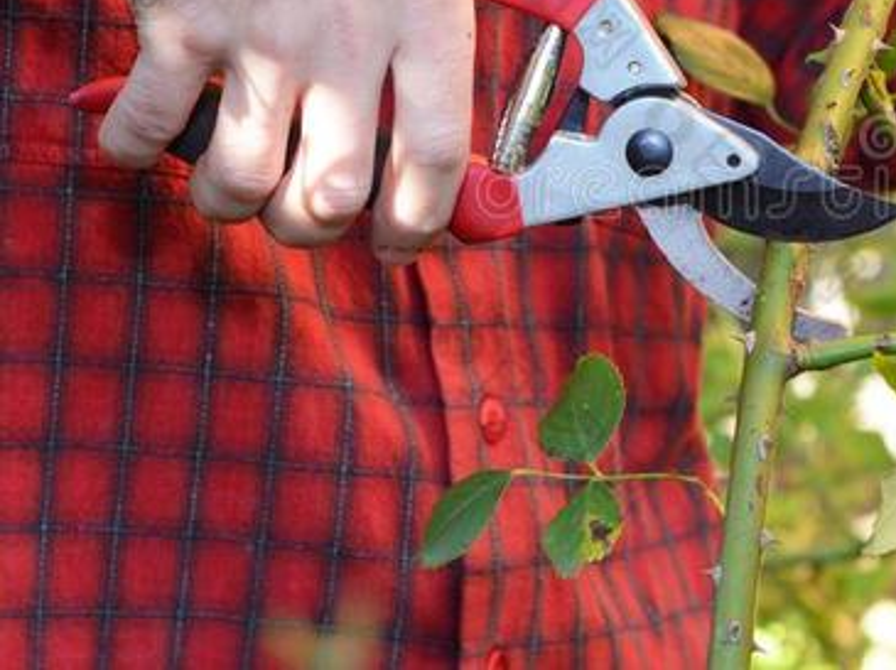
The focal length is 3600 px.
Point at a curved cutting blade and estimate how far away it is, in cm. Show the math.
Position in the image: (791, 200)
Endpoints: (693, 192), (894, 219)
Size in the image = √((894 - 693)² + (219 - 192)²) = 203 px
True size ≈ 5.1 cm
Distance from the camera = focal length · true size / size in the image = 3600 · 5.1 / 203 = 90.4 cm
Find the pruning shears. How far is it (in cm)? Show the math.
Position in the image: (632, 133)
Endpoints: (94, 82), (882, 222)
Size in the image = √((882 - 94)² + (222 - 82)²) = 800 px
True size ≈ 20.5 cm
Distance from the camera = focal length · true size / size in the image = 3600 · 20.5 / 800 = 92.2 cm
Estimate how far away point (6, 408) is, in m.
0.963
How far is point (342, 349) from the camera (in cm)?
100.4
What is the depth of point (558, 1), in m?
0.916
